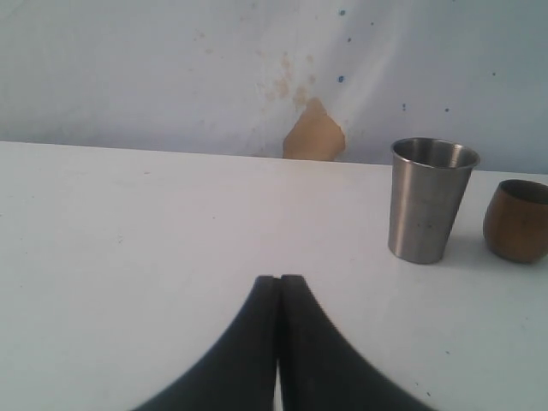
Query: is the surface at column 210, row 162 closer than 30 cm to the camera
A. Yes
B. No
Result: B. No
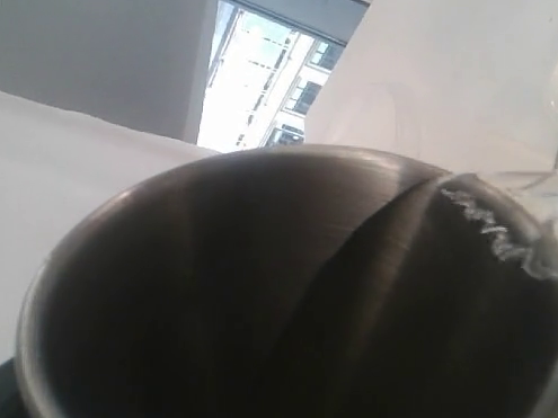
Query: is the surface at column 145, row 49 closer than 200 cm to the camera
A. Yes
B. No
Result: A. Yes
